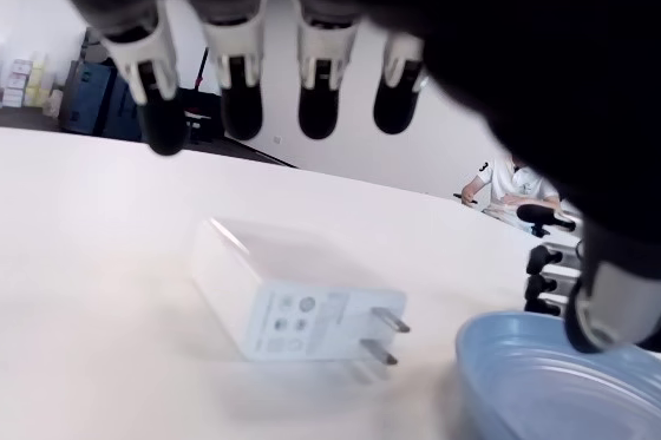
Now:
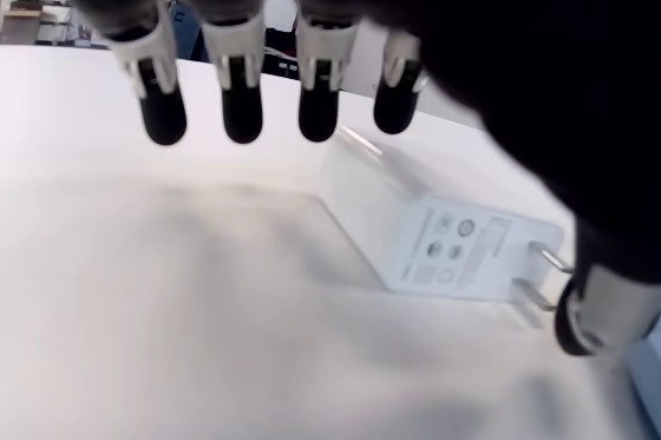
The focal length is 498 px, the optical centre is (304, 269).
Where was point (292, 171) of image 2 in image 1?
[172, 254]
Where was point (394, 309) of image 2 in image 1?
[250, 376]
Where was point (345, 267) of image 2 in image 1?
[210, 343]
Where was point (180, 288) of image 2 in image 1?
[76, 370]
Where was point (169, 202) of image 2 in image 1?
[66, 294]
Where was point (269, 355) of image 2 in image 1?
[144, 420]
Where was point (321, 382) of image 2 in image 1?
[184, 439]
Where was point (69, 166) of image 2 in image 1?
out of view
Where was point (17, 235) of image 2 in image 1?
out of view
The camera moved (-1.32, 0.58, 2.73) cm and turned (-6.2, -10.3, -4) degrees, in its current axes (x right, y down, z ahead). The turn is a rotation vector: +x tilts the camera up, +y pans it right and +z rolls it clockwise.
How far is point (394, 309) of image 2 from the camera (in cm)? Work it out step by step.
In image 1: (250, 376)
Lens distortion: small
With the camera's turn undone = (250, 376) rotated by (6.2, 10.3, 4) degrees = (335, 319)
Shift in x = 335 - 394 = -59 px
Pixels from centre = 335 - 304 = 31 px
Depth = (focal length × move right - pixels from centre × move ahead) / shift = (498 × (-1.32) - 31 × 2.73) / (-59) = (-657.36 - 84.63) / (-59) = -741.99 / (-59) = 12.6 cm
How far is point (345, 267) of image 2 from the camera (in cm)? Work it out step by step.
In image 1: (210, 343)
Lens distortion: small
With the camera's turn undone = (210, 343) rotated by (6.2, 10.3, 4) degrees = (298, 284)
Shift in x = 298 - 345 = -47 px
Pixels from centre = 298 - 304 = -6 px
Depth = (focal length × move right - pixels from centre × move ahead) / shift = (498 × (-1.32) - (-6) × 2.73) / (-47) = (-657.36 - (-16.38)) / (-47) = -640.98 / (-47) = 13.6 cm
